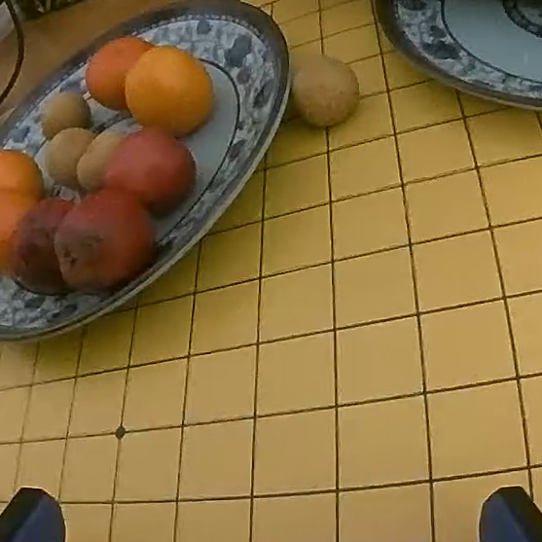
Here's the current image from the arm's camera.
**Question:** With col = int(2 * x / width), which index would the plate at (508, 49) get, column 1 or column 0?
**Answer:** column 1

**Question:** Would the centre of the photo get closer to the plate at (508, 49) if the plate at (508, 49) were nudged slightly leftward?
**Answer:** yes

